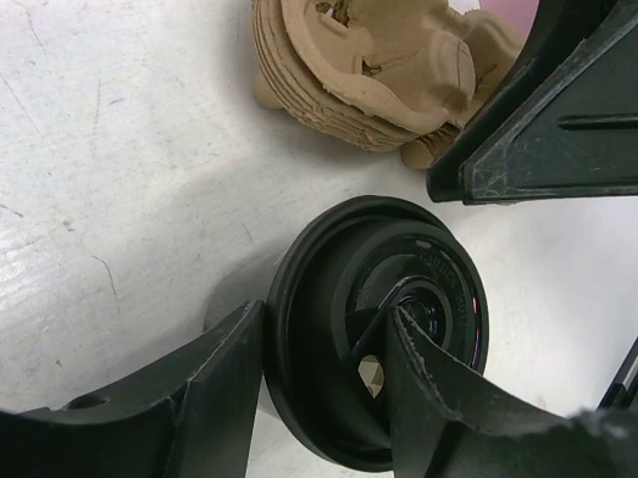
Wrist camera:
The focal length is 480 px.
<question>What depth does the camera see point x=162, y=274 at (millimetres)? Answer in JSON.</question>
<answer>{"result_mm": 213}</answer>
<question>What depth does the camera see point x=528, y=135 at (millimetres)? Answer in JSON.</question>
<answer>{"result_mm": 146}</answer>
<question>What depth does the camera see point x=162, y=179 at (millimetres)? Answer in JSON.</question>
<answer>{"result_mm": 219}</answer>
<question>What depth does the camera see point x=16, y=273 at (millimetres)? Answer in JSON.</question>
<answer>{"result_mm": 182}</answer>
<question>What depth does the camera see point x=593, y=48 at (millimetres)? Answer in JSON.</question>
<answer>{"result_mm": 143}</answer>
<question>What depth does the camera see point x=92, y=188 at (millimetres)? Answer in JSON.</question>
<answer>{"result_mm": 202}</answer>
